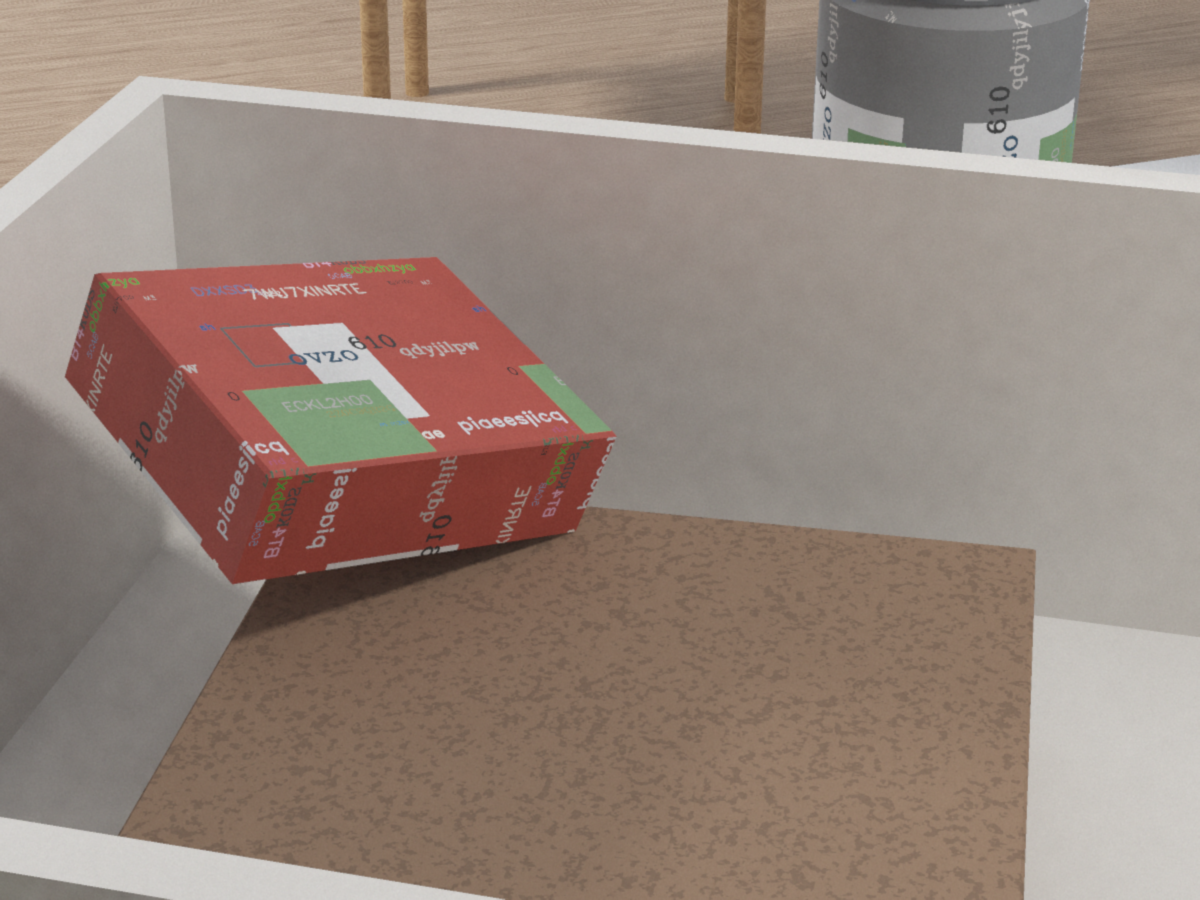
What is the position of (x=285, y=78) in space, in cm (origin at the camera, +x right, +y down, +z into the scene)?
(-38.0, -44.9, 288.2)

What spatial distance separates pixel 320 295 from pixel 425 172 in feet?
0.23

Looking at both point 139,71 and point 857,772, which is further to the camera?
point 139,71

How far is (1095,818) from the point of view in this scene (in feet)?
1.73

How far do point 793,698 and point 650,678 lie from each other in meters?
0.03

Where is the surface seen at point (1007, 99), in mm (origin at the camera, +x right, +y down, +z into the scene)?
(104, -90, 610)

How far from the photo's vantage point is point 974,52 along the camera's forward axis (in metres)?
0.60

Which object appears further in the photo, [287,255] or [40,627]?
[287,255]

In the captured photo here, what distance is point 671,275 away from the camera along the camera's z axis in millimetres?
580

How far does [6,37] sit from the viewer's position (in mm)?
3007

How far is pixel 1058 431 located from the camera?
0.57 metres

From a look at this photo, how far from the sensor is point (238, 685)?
0.48 meters

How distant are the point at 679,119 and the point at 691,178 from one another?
222.7 centimetres

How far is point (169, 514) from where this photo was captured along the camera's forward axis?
62.7 cm

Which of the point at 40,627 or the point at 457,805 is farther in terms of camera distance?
the point at 40,627

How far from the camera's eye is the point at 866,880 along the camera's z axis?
42.7 cm

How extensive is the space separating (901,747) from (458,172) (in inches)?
7.70
